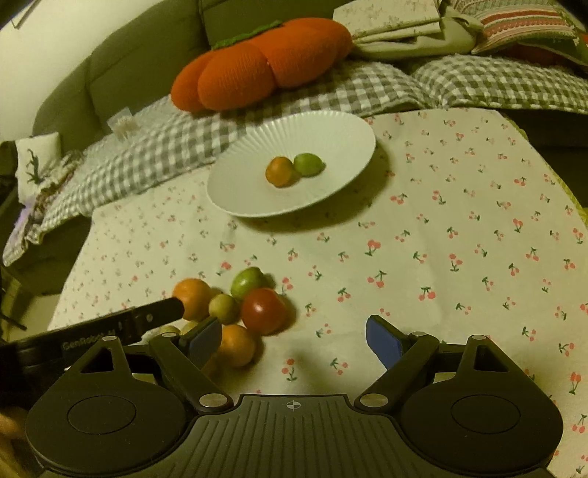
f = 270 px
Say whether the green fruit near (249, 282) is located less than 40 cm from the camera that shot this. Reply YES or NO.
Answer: YES
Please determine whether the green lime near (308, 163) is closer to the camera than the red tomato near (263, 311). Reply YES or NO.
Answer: NO
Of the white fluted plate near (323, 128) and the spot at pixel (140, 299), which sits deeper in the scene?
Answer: The white fluted plate near (323, 128).
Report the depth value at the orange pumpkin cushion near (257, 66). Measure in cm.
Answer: Estimated at 34.2 cm.
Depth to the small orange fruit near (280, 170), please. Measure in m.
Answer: 0.317 m, roughly.
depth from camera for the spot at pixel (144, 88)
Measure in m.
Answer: 0.767 m or so.
